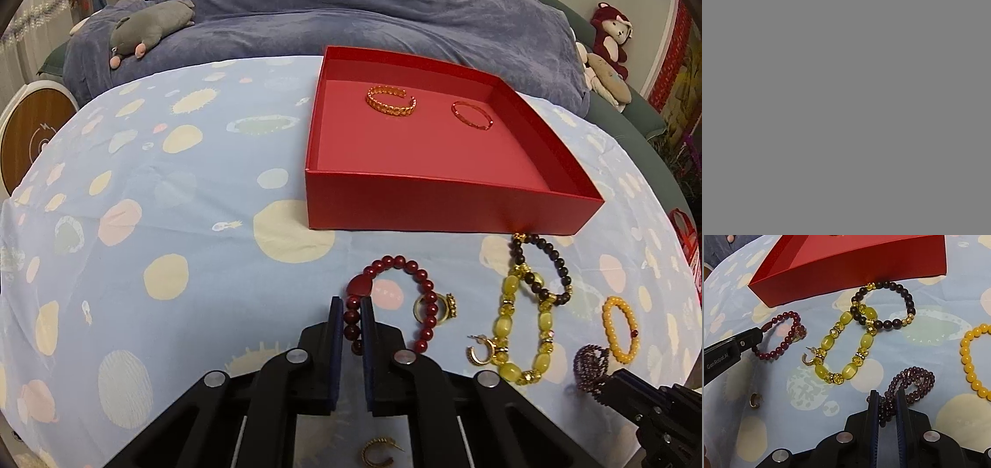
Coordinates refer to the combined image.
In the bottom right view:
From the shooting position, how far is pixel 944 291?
0.577ft

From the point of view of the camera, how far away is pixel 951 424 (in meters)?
0.12

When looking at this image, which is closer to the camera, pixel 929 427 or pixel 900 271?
pixel 929 427

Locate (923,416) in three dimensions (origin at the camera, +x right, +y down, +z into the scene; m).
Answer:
(0.035, 0.031, 0.090)

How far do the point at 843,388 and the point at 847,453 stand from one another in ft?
0.32

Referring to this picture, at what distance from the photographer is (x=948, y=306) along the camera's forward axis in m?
0.17

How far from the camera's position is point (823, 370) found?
185mm

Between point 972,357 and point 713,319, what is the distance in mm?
460

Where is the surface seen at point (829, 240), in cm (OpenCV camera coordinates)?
(-3.8, -18.8, 32.0)

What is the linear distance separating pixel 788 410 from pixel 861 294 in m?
0.14

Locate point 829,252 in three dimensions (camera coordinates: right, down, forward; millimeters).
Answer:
(-33, -152, 296)

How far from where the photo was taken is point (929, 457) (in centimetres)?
6.7

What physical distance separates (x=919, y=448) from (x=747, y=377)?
22.0cm

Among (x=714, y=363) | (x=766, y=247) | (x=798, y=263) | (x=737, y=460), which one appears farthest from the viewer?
(x=766, y=247)

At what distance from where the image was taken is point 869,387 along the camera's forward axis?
0.16 metres

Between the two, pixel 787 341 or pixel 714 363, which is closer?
pixel 714 363

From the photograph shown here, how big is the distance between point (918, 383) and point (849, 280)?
0.439 ft

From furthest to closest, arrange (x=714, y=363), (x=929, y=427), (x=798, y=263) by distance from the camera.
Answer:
(x=798, y=263), (x=714, y=363), (x=929, y=427)

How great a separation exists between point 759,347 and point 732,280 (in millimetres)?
314

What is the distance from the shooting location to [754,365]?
0.779 feet

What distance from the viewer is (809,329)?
223 millimetres

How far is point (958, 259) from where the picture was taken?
18.9 cm

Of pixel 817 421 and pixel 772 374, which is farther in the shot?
pixel 772 374
